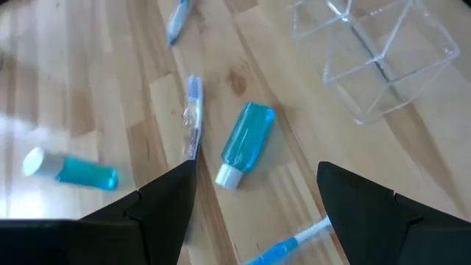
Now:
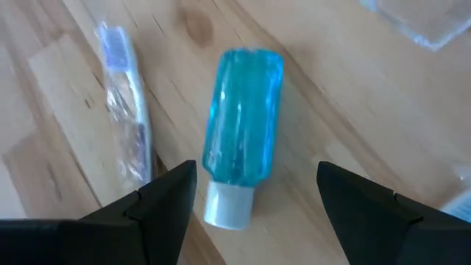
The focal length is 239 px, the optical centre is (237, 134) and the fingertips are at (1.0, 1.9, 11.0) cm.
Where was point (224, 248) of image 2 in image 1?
[220, 198]
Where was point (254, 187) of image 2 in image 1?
[243, 172]
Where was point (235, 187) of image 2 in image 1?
[234, 169]
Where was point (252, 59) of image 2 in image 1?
[259, 110]
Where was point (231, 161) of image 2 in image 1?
[235, 156]
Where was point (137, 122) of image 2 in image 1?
[195, 127]
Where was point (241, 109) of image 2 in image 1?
[247, 132]
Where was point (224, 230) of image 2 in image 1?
[223, 188]
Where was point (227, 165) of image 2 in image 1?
[233, 157]
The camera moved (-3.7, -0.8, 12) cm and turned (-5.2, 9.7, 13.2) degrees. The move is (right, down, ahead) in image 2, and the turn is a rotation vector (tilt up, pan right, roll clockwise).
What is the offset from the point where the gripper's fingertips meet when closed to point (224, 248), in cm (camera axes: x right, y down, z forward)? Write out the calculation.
In image 1: (220, 198)
Lens distortion: small
Without the rotation = (220, 198) rotated by (5.2, -9.7, -13.2) degrees = (192, 183)
Disparity in y = 183 - 248 = -65 px
Pixels from centre = 183 - 134 = 49 px
Depth = (focal length * move down - pixels from centre * move ahead) / disparity = (239 * (-0.8) - 49 * 12) / (-65) = (-191.2 - 588) / (-65) = -779.2 / (-65) = 12.0 cm
Right of the camera = (x - centre x) * depth / focal length = (224 - 237) * 12.0 / 239 = -0.7 cm
Down from the camera = (y - centre y) * depth / focal length = (248 - 134) * 12.0 / 239 = 5.7 cm
Offset = (right, down, depth) - fingertips = (-0.7, 5.7, 12.0) - (1.0, 1.9, 11.0) = (-1.7, 3.8, 1.0) cm
Between the fingers? no
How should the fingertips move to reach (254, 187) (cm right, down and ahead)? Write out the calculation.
In image 1: (243, 172)
Lens distortion: small
Without the rotation = (243, 172) rotated by (5.2, -9.7, -13.2) degrees = (209, 153)
Disparity in x = 209 - 254 = -45 px
Pixels from centre = 209 - 237 = -28 px
Depth = (focal length * move right - pixels from centre * move ahead) / disparity = (239 * (-3.7) - (-28) * 12) / (-45) = (-884.3 - (-336)) / (-45) = -548.3 / (-45) = 12.2 cm
Right of the camera = (x - centre x) * depth / focal length = (254 - 237) * 12.2 / 239 = 0.9 cm
Down from the camera = (y - centre y) * depth / focal length = (187 - 134) * 12.2 / 239 = 2.7 cm
Offset = (right, down, depth) - fingertips = (0.9, 2.7, 12.2) - (1.0, 1.9, 11.0) = (-0.1, 0.8, 1.2) cm
Between the fingers? maybe
